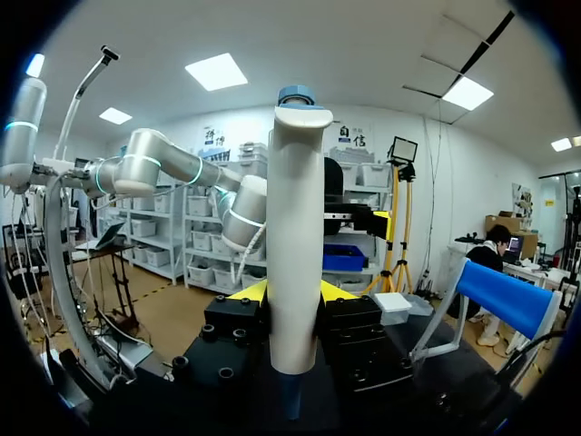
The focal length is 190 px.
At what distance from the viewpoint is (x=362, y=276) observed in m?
2.145

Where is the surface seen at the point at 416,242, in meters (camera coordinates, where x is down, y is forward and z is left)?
(0.415, 2.183, -1.640)

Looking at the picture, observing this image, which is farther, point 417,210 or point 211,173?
point 417,210

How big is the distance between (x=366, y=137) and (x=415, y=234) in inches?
57.41

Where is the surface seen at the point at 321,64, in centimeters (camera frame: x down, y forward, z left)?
(-155.9, 157.8, -29.0)

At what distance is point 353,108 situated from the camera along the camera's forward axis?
2313mm

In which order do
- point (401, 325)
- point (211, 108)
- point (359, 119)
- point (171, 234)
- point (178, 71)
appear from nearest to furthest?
point (401, 325) < point (178, 71) < point (171, 234) < point (359, 119) < point (211, 108)

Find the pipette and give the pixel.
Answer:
(295,246)

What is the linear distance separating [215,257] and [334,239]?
1464mm

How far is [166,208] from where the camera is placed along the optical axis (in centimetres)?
214.0

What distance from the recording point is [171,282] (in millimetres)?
2158

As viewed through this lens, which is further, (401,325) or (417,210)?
(417,210)

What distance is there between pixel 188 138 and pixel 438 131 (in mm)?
4005

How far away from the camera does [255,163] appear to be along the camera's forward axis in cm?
194.2

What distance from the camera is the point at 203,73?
5.182 ft

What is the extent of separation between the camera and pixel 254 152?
1.940 meters

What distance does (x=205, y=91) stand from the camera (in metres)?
2.044

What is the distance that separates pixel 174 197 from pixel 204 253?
96.6 centimetres
